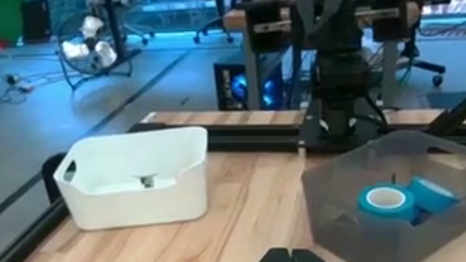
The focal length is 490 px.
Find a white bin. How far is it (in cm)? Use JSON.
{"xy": [129, 177], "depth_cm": 73.3}
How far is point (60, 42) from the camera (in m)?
4.64
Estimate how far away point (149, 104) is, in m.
3.76
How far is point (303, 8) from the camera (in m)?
0.55
